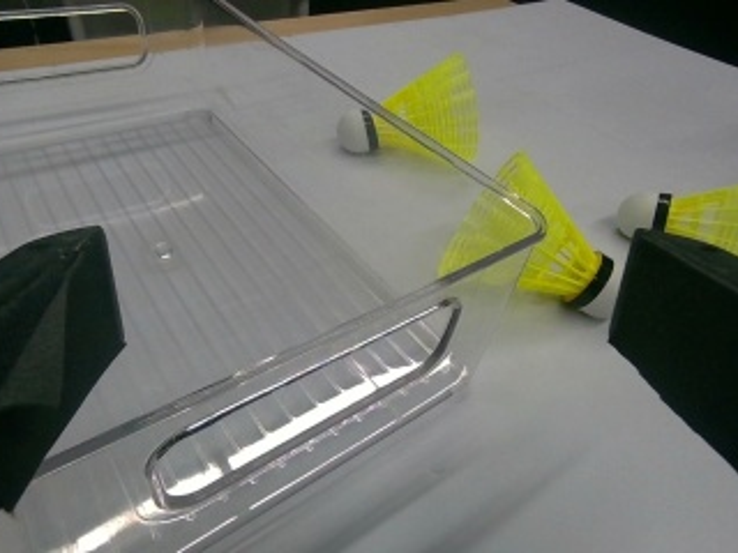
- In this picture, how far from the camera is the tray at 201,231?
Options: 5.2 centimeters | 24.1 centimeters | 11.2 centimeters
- 24.1 centimeters
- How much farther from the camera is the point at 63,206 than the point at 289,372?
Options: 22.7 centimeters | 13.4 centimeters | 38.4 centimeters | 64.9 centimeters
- 13.4 centimeters
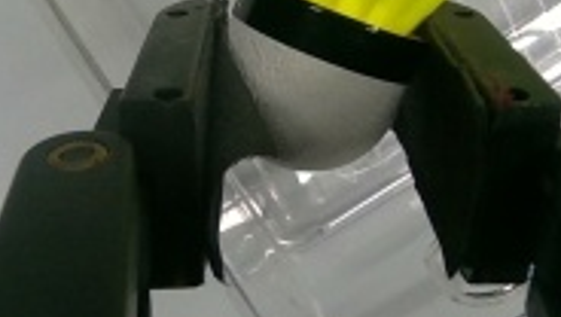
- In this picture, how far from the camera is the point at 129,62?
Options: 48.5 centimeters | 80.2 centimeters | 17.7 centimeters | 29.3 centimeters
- 17.7 centimeters
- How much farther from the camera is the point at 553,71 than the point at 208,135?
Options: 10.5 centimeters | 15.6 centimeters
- 10.5 centimeters
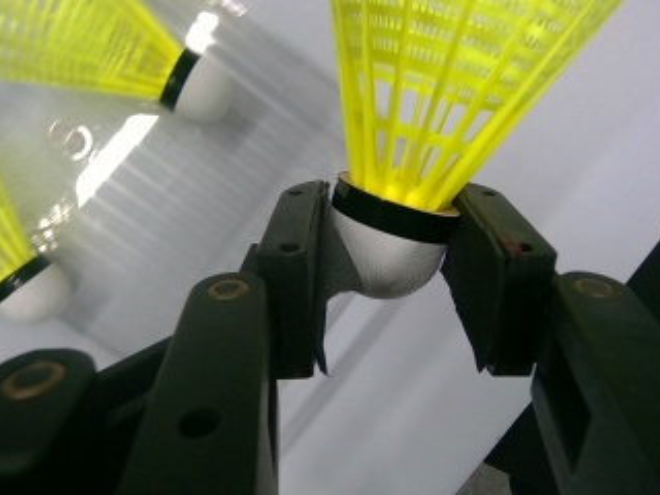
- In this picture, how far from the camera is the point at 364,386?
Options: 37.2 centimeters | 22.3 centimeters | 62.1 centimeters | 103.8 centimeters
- 22.3 centimeters
